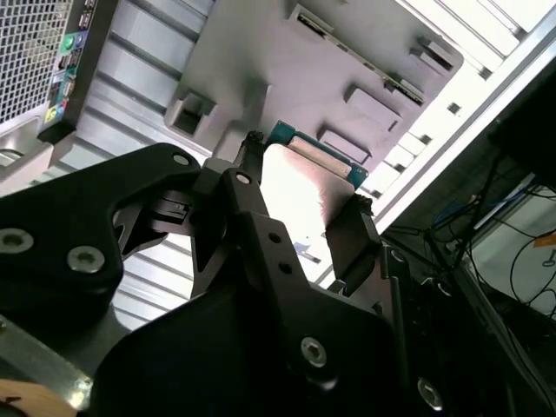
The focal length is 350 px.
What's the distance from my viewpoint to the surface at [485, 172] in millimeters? 1305
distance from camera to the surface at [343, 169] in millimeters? 143
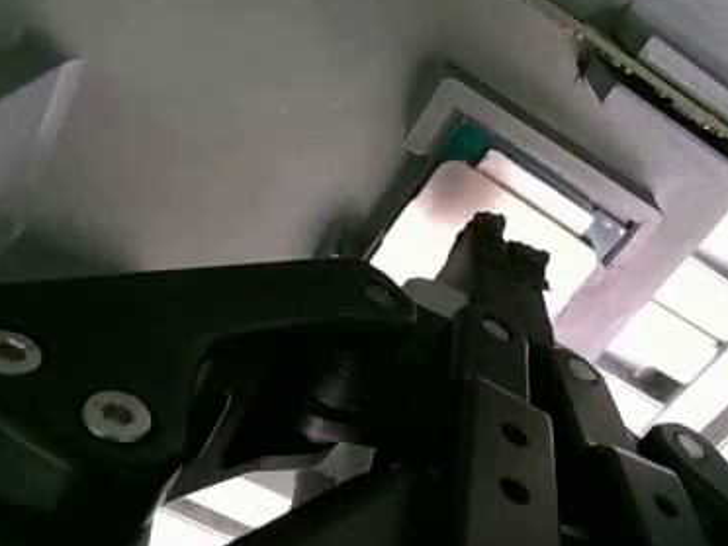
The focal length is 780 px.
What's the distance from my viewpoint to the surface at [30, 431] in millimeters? 70
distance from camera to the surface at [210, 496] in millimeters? 248
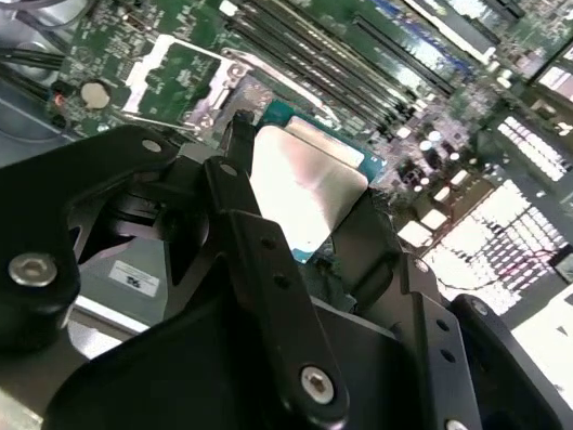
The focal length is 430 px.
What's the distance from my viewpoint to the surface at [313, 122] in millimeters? 137
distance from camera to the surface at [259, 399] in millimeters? 64
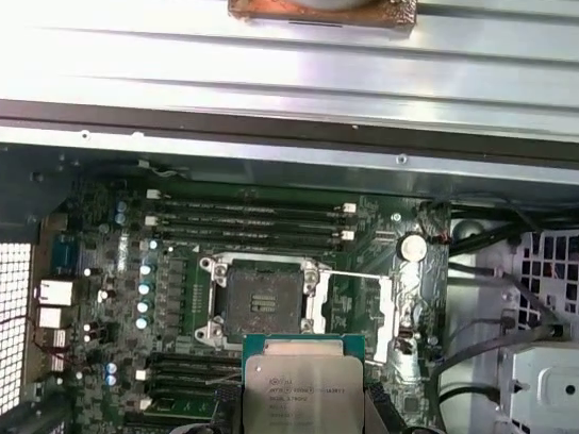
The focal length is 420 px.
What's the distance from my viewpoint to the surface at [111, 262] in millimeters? 324
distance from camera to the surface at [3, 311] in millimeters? 257
